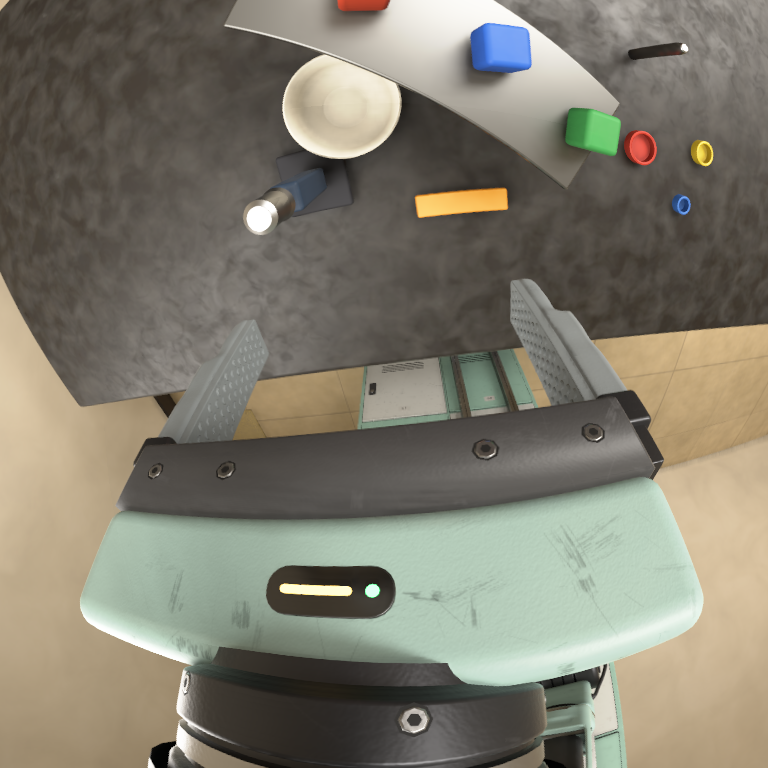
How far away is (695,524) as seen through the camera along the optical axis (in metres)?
1.687

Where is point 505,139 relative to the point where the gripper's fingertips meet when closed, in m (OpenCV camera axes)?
(0.117, -0.204, 0.122)

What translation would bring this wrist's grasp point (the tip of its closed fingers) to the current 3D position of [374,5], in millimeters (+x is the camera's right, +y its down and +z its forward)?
(-6, -272, 19)

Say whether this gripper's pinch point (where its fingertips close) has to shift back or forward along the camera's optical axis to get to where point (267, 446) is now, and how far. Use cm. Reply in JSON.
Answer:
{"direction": "back", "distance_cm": 8.0}

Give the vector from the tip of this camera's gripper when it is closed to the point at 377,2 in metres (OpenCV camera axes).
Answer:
(-0.004, -0.267, 0.013)

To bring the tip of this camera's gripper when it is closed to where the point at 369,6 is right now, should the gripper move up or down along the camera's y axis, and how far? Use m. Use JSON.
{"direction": "up", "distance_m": 0.274}

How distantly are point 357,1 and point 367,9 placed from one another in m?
0.025

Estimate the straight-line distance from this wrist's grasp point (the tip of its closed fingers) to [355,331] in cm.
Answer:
40.5

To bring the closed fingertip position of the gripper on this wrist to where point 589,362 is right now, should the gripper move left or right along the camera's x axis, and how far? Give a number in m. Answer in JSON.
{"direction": "right", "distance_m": 0.059}

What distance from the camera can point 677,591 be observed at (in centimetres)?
3.1

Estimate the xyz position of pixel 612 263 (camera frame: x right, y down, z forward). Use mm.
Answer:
(351, -185, 451)

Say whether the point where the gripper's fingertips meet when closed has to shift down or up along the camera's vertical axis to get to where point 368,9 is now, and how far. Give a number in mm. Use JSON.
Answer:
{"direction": "up", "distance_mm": 280}

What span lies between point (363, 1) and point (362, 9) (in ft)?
0.075

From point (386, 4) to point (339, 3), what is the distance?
3.7 cm

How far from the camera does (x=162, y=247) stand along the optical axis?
0.451 meters

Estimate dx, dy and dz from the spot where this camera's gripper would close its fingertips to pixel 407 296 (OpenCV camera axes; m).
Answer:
(0.035, -0.099, 0.359)

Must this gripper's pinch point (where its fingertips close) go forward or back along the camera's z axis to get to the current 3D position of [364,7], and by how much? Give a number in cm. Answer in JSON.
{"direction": "forward", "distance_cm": 2.3}

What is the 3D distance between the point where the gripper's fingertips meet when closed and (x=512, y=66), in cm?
25.7

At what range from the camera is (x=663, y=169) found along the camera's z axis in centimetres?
34.2

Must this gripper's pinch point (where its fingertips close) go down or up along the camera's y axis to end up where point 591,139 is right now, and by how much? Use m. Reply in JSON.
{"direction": "up", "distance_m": 0.195}
